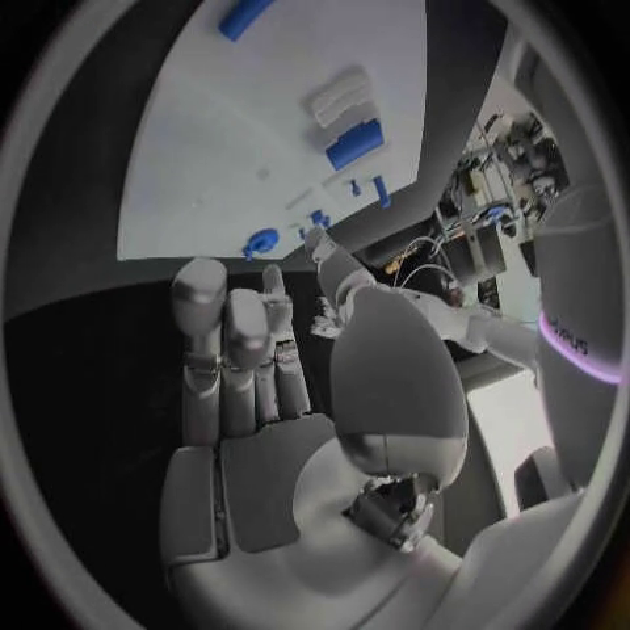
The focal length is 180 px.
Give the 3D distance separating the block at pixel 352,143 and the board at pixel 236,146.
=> Around 114 millimetres
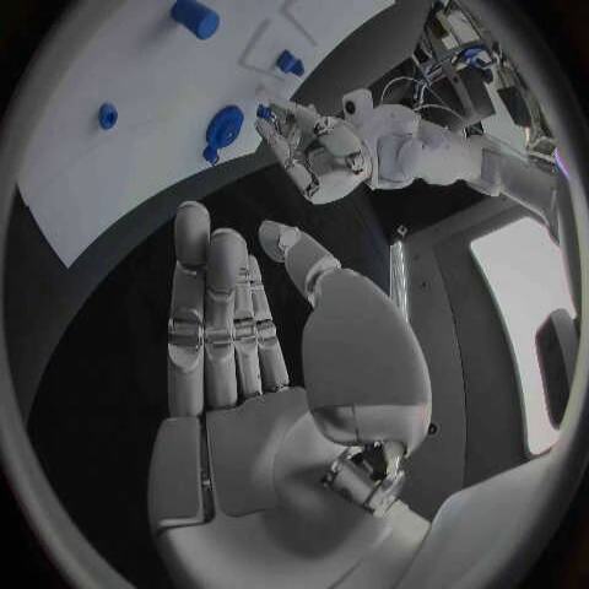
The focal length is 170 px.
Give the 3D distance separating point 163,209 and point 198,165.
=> Around 100 millimetres
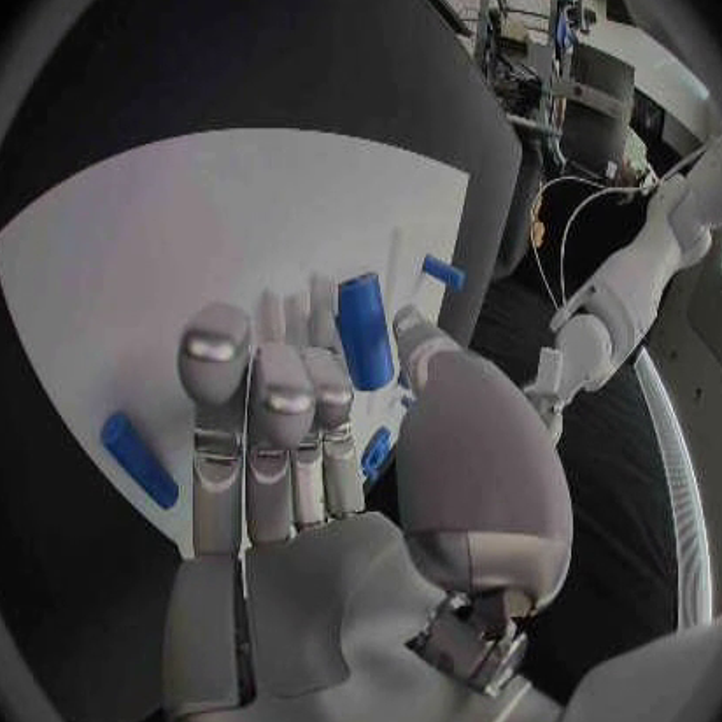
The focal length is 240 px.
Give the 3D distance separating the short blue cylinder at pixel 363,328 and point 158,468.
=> Around 134 millimetres
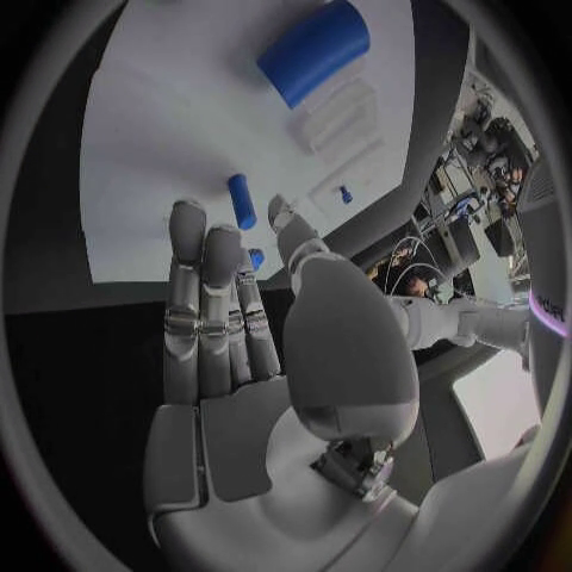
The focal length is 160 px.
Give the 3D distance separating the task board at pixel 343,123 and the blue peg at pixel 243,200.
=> Around 113 millimetres
